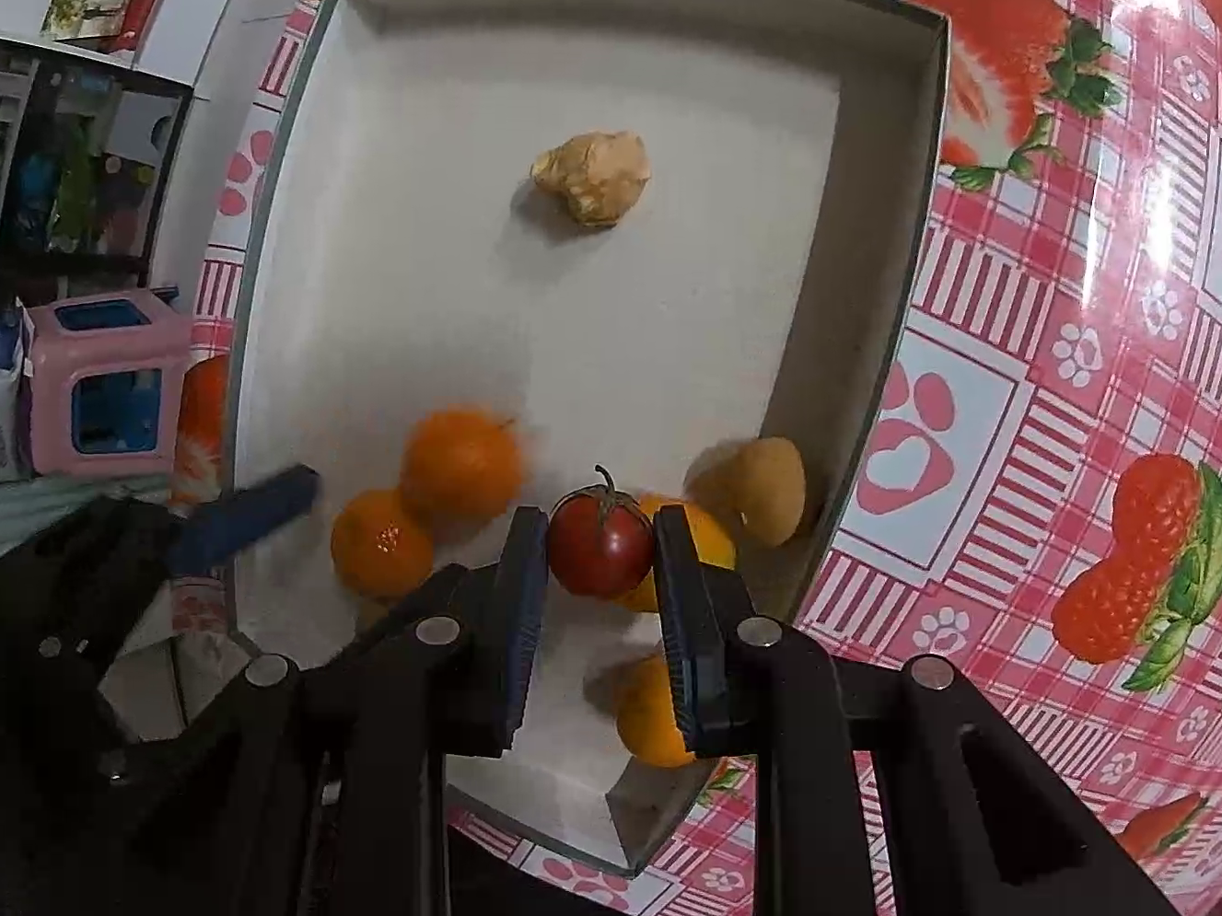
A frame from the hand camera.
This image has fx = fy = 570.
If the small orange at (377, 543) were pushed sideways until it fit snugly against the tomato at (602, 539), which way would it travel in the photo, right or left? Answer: right
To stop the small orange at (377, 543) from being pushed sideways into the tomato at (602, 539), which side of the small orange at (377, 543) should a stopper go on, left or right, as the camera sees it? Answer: right
